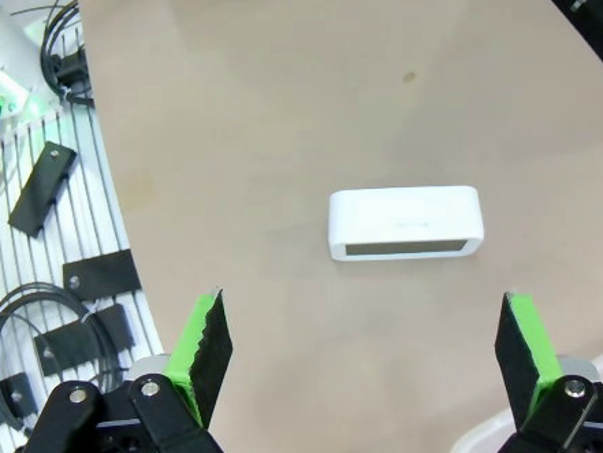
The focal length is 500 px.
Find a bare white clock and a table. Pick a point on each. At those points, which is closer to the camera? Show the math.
Bare white clock: pixel (405, 223), depth ≈ 41.3 cm
Table: pixel (256, 71), depth ≈ 57.4 cm
Depths: 41.3 < 57.4
Closer to the camera: bare white clock
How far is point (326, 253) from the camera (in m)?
0.48
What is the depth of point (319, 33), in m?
0.59
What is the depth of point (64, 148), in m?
0.69
